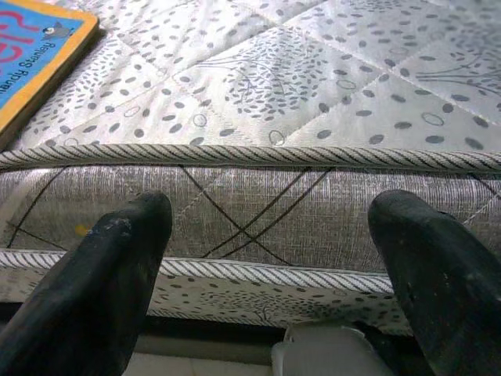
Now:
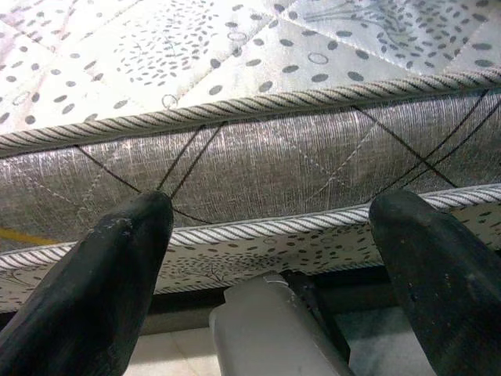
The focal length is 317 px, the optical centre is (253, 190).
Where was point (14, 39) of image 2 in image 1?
[130, 57]
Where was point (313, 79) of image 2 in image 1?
[427, 139]
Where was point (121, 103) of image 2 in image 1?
[227, 132]
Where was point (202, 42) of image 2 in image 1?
[310, 85]
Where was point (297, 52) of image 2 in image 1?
[409, 110]
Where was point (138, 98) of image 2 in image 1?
[245, 129]
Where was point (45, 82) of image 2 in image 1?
[155, 100]
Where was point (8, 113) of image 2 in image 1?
[118, 124]
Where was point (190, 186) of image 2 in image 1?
[285, 225]
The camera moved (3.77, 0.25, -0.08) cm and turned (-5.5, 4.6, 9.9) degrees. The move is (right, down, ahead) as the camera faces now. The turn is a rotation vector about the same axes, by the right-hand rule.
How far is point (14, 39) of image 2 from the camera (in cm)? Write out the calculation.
Same point in image 1: (130, 57)
Lens distortion: small
With the camera's turn undone = (130, 57) rotated by (5.5, -4.6, -9.9) degrees = (68, 42)
Parallax in x = 68 - 14 = 54 px
Pixels from centre = 68 - 253 = -185 px
Depth = (focal length * move right - pixels from centre * move ahead) / parallax = (317 * 3.77 - (-185) * (-0.08)) / 54 = (1195.09 - 14.8) / 54 = 1180.29 / 54 = 21.9 cm
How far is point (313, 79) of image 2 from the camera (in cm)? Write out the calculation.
Same point in image 1: (427, 139)
Lens distortion: small
With the camera's turn undone = (427, 139) rotated by (5.5, -4.6, -9.9) degrees = (385, 83)
Parallax in x = 385 - 313 = 72 px
Pixels from centre = 385 - 253 = 132 px
Depth = (focal length * move right - pixels from centre * move ahead) / parallax = (317 * 3.77 - 132 * (-0.08)) / 72 = (1195.09 - (-10.56)) / 72 = 1205.65 / 72 = 16.7 cm
